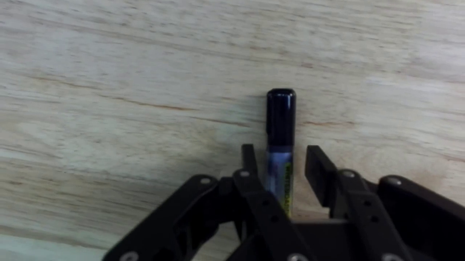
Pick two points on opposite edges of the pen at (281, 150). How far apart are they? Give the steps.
Real span ≈ 1.6 cm
Edges: (266, 150), (293, 151)
Apparent span = sqrt((293 - 266)^2 + (151 - 150)^2) = 27 px
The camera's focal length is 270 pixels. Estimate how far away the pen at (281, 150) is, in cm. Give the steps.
Depth = focal length * real span / apparent span = 270 * 1.6 / 27 = 16.0 cm
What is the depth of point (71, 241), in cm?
18.5
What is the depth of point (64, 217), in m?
0.184
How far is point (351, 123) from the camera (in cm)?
17.8
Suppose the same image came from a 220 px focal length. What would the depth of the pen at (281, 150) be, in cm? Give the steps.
Depth = focal length * real span / apparent span = 220 * 1.6 / 27 = 13.0 cm
